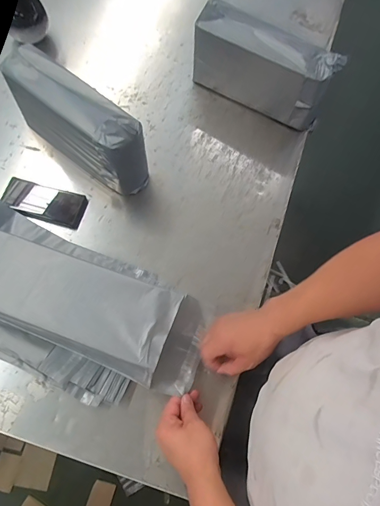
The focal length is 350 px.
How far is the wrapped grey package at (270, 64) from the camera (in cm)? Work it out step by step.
Opposite edges: (194, 36), (324, 94)
Real size across the line of sight ≈ 32.0 cm
Size in the image = √((324 - 194)² + (94 - 36)²) = 142 px
Distance from the camera = focal length × real size / size in the image = 350 × 32.0 / 142 = 78.9 cm
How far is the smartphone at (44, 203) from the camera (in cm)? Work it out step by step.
Opposite edges: (3, 192), (84, 214)
Real size across the line of sight ≈ 17.3 cm
Size in the image = √((84 - 3)² + (214 - 192)²) = 84 px
Distance from the camera = focal length × real size / size in the image = 350 × 17.3 / 84 = 72.1 cm
